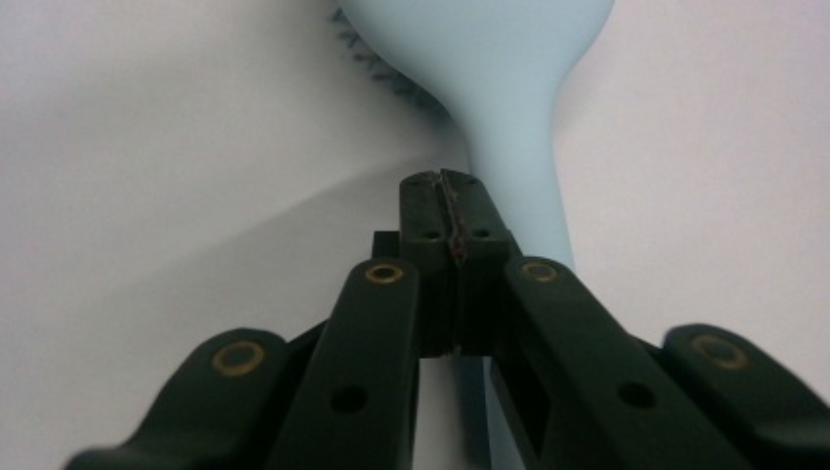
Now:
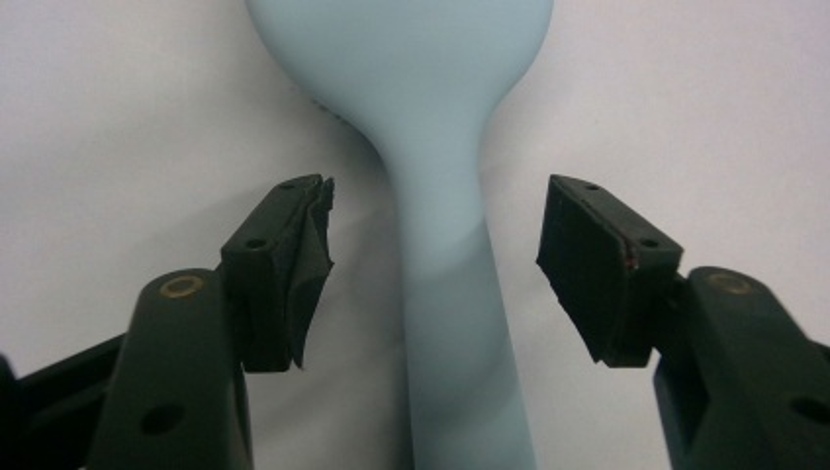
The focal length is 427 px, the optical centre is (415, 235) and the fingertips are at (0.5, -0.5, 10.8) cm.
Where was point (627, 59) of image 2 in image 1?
[666, 31]
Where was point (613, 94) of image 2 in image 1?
[654, 66]
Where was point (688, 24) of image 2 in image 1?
out of view
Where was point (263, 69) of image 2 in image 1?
[317, 37]
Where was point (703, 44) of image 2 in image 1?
[735, 17]
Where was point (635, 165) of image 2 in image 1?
[673, 135]
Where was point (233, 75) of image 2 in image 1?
[285, 42]
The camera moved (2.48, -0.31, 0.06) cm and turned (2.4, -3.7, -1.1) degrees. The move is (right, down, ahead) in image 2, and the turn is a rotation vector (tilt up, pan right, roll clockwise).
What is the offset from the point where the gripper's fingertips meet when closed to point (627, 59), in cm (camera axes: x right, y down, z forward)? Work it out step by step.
Match in image 1: (666, 31)
Lens distortion: small
Without the rotation = (666, 31) rotated by (-2.4, 3.7, 1.1) degrees = (703, 50)
Parallax in x = 703 - 627 = 76 px
Pixels from centre = 703 - 415 = 288 px
Depth = (focal length × move right - pixels from centre × move ahead) / parallax = (427 × 2.48 - 288 × 0.06) / 76 = (1058.96 - 17.28) / 76 = 1041.68 / 76 = 13.7 cm
Right of the camera = (x - centre x) × depth / focal length = (627 - 415) × 13.7 / 427 = 6.8 cm
Down from the camera = (y - centre y) × depth / focal length = (59 - 235) × 13.7 / 427 = -5.6 cm
Offset = (right, down, depth) - fingertips = (6.8, -5.6, 13.7) - (0.5, -0.5, 10.8) = (6.3, -5.1, 2.9) cm
Between the fingers? no
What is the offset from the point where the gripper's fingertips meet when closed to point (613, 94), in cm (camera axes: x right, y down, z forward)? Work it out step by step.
Match in image 1: (654, 66)
Lens distortion: small
Without the rotation = (654, 66) rotated by (-2.4, 3.7, 1.1) degrees = (691, 85)
Parallax in x = 691 - 613 = 78 px
Pixels from centre = 691 - 415 = 276 px
Depth = (focal length × move right - pixels from centre × move ahead) / parallax = (427 × 2.48 - 276 × 0.06) / 78 = (1058.96 - 16.56) / 78 = 1042.4 / 78 = 13.4 cm
Right of the camera = (x - centre x) × depth / focal length = (613 - 415) × 13.4 / 427 = 6.2 cm
Down from the camera = (y - centre y) × depth / focal length = (94 - 235) × 13.4 / 427 = -4.4 cm
Offset = (right, down, depth) - fingertips = (6.2, -4.4, 13.4) - (0.5, -0.5, 10.8) = (5.7, -3.9, 2.6) cm
Between the fingers? no
